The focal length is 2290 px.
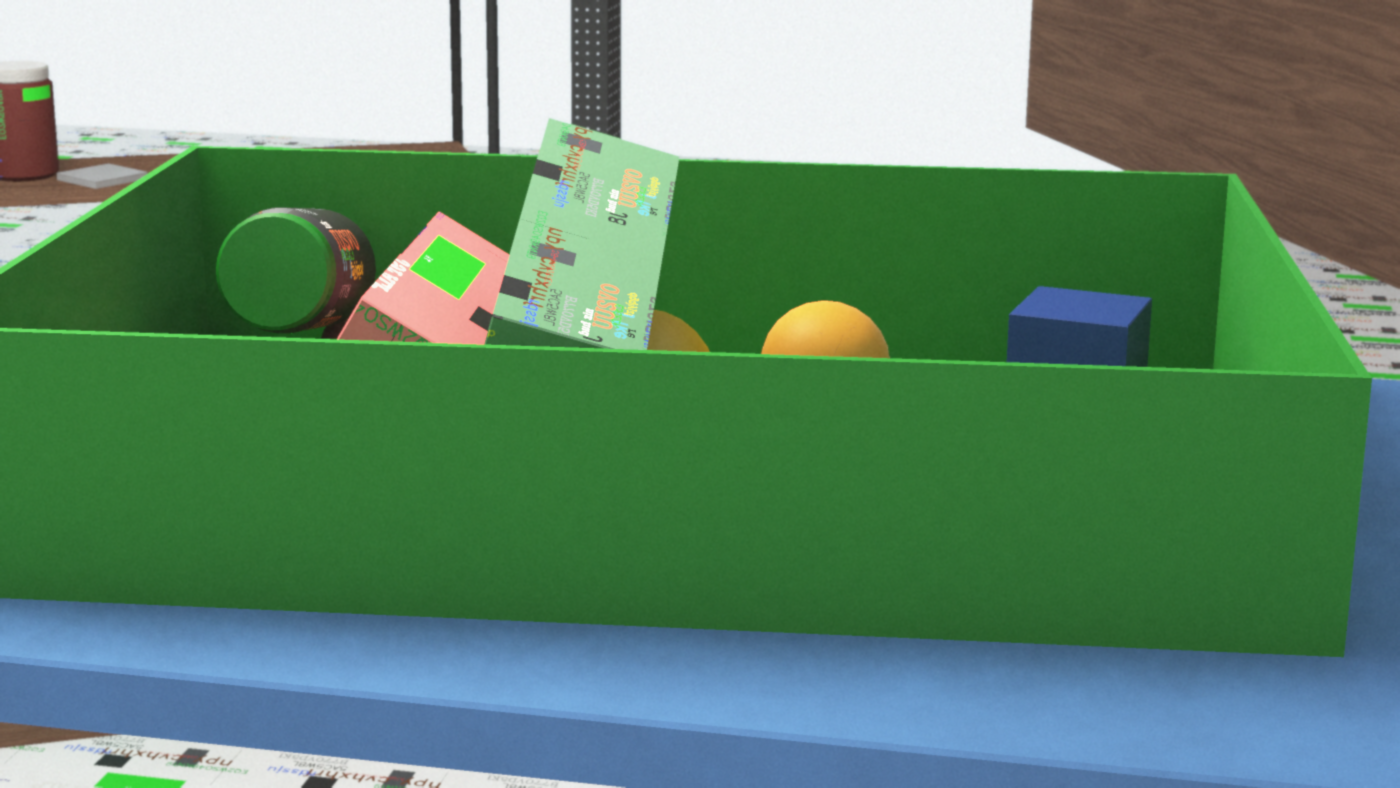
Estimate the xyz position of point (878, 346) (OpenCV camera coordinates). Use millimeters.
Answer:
(93, -25, 1189)

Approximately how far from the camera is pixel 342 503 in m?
0.960

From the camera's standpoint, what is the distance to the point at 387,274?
1.138m

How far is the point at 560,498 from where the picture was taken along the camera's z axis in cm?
95.1

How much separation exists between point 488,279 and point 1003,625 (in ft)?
1.285

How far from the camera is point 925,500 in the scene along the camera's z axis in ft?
3.074

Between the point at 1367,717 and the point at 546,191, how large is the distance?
448 mm

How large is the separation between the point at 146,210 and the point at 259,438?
0.333 metres

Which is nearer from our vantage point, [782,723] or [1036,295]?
[782,723]

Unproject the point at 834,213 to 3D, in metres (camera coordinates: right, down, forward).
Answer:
(0.077, -0.103, 1.308)

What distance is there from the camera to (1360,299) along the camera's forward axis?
4.553m

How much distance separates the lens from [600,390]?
3.069 feet

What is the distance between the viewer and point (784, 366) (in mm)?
925

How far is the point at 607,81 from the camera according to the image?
3836mm

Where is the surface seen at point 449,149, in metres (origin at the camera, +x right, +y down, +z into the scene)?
(-0.296, -0.289, 2.700)

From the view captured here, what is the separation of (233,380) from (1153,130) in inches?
191.39

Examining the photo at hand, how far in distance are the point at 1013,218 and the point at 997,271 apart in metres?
0.032

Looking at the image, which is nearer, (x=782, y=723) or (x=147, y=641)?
(x=782, y=723)

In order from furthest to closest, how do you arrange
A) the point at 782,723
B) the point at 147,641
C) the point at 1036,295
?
the point at 1036,295, the point at 147,641, the point at 782,723

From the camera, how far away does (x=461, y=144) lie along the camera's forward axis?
2.730m

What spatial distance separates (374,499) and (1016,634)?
0.898 ft

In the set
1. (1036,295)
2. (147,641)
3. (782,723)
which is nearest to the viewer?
(782,723)
